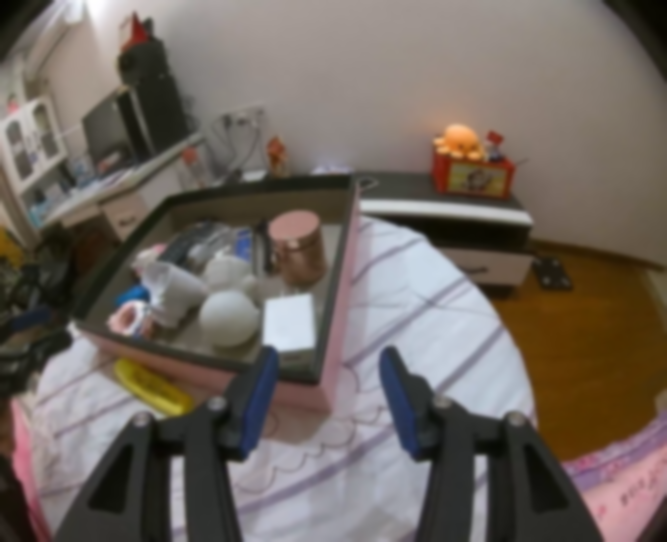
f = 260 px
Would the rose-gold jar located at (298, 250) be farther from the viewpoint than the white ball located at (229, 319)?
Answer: yep
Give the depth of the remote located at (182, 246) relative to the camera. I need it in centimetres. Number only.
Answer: 27.5
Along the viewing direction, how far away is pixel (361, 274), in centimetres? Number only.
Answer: 24.4
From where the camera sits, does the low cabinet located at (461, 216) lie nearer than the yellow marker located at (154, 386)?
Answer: nope
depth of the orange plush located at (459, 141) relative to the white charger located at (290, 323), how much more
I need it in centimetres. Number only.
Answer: 64.4
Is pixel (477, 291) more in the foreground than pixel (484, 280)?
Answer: yep
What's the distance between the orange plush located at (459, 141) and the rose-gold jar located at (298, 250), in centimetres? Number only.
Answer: 92.2
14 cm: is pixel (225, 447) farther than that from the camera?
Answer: nope
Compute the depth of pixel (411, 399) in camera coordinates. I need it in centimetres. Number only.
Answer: 7.8
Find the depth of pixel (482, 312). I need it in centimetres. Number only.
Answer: 20.0
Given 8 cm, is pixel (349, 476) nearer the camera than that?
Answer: nope
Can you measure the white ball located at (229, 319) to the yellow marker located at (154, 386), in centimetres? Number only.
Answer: 9.3
